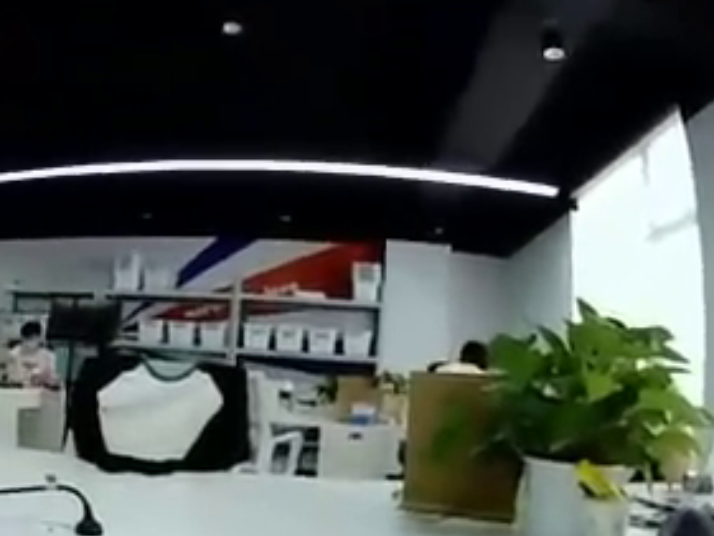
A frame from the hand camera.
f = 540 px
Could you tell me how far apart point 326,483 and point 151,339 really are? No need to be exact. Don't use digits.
Four hundred fifty-three centimetres
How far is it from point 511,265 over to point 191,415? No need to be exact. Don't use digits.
Four hundred ninety-eight centimetres
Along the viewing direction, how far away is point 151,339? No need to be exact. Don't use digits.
Five hundred twelve centimetres
